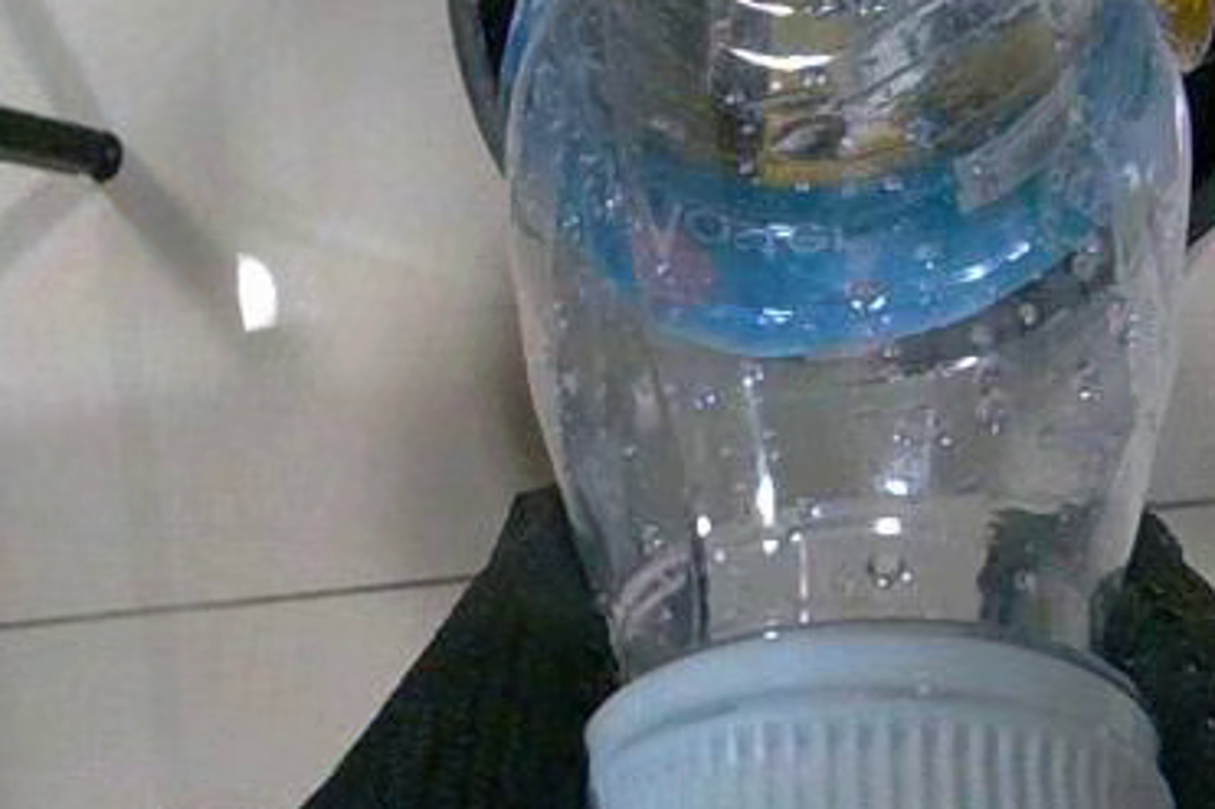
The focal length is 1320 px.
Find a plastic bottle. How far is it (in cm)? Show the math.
Position in the image: (849, 126)
Opposite edges: (539, 393), (1165, 391)
Apparent size = √((1165 - 539)² + (393 - 391)²) = 626 px
Real size ≈ 4.1 cm
Depth = focal length · real size / apparent size = 1320 · 4.1 / 626 = 8.6 cm
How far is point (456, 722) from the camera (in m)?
0.067
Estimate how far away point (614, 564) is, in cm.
7.8
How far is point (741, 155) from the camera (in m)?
0.085
